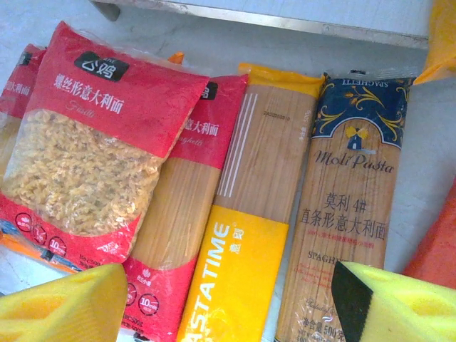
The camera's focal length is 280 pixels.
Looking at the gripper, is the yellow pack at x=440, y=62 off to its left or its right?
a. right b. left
a
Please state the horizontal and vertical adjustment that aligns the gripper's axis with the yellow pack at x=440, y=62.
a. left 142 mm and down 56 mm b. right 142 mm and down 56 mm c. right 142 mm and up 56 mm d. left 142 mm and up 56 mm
c
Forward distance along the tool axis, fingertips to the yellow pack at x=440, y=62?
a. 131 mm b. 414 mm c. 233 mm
a
